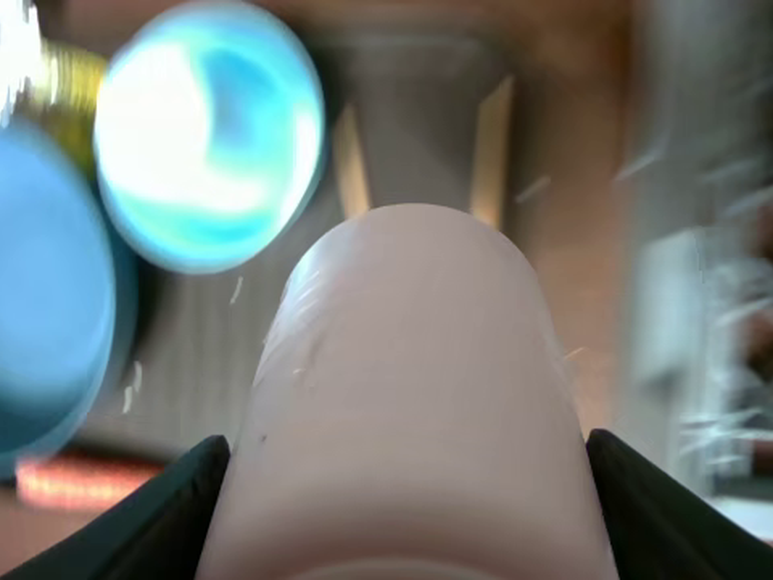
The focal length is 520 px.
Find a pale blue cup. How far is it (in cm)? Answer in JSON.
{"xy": [211, 103], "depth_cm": 21.5}
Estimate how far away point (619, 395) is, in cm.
27.5
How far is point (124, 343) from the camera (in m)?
0.314
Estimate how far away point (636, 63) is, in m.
0.263
